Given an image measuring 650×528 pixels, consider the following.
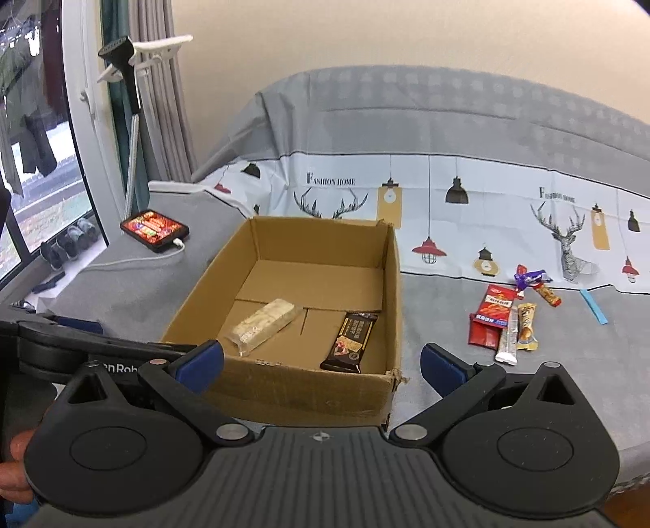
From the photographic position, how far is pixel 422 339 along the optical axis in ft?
1.578

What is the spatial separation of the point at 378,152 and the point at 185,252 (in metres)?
0.520

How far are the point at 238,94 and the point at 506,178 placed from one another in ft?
3.010

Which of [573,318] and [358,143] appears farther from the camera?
[358,143]

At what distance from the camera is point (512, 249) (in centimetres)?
61.2

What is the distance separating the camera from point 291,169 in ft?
2.533

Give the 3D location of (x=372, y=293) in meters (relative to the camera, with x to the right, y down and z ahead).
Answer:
(0.089, 0.038, 0.543)

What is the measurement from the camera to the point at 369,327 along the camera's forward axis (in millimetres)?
456

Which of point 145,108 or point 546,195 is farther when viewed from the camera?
point 145,108

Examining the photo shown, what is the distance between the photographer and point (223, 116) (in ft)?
3.294

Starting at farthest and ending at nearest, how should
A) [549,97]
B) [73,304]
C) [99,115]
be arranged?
[99,115] > [549,97] > [73,304]

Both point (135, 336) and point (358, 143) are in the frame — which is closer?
point (135, 336)

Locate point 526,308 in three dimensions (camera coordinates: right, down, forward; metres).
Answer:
(0.384, 0.068, 0.478)

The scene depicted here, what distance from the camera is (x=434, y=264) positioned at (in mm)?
635

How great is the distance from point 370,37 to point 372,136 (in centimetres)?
37.2

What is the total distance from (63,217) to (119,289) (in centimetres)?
269.2

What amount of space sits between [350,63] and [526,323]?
856mm

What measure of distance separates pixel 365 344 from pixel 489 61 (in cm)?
88.1

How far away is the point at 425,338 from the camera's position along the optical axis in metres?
0.483

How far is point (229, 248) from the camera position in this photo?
1.696 ft

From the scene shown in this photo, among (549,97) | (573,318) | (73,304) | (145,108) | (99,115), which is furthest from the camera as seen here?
(99,115)

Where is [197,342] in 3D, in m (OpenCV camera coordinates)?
(-0.181, 0.102, 0.408)

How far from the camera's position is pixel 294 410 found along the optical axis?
343mm
